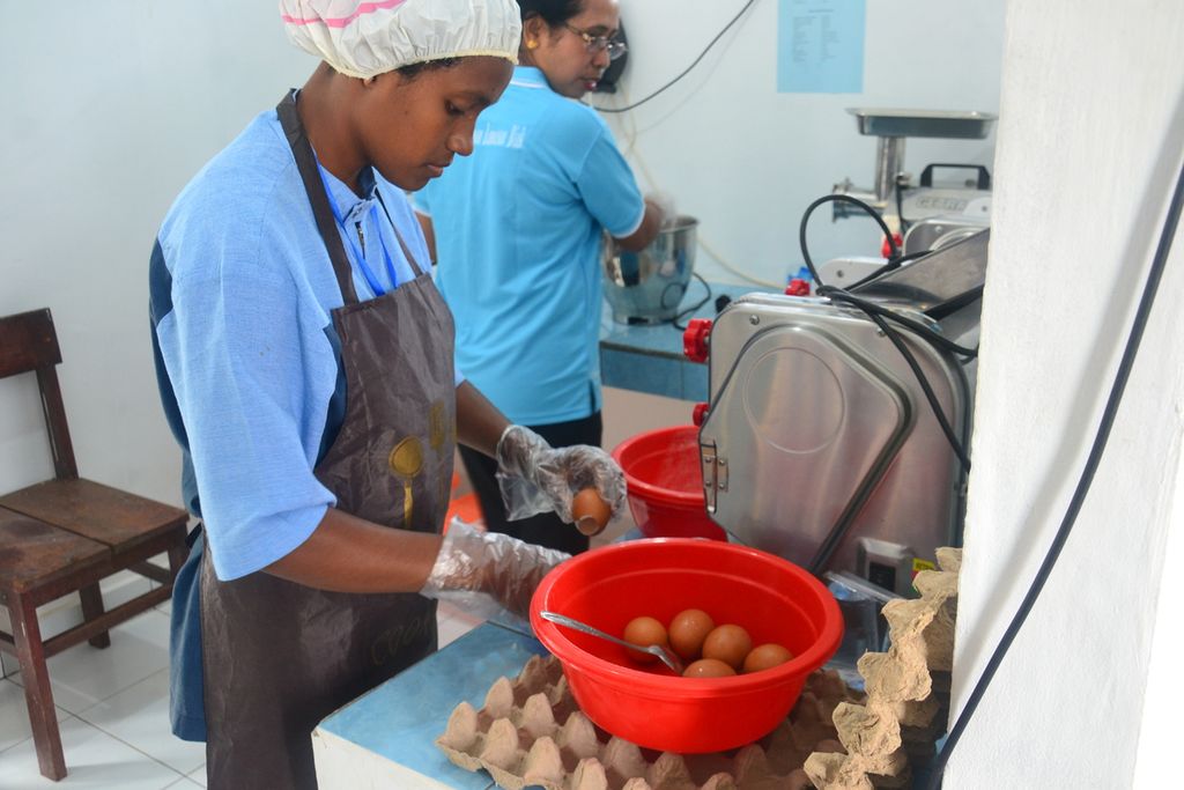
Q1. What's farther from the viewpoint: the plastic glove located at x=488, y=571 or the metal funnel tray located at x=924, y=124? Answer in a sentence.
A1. The metal funnel tray is more distant.

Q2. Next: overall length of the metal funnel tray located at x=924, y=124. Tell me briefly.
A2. About 0.26 m, I think.

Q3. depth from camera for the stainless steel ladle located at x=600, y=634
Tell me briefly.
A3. Approximately 1.78 m.

